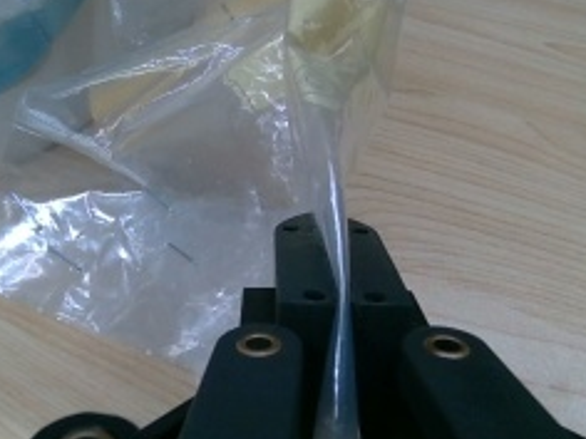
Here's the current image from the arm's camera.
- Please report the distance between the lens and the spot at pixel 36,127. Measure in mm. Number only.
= 220
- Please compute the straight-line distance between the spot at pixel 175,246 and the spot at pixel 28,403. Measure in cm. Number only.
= 7.1
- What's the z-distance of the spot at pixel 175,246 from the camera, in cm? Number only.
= 20.0
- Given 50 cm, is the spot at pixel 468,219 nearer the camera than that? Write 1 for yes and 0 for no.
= 1
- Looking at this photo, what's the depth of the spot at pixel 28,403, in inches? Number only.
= 6.5
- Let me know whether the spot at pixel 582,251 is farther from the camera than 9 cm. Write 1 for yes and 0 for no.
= 1
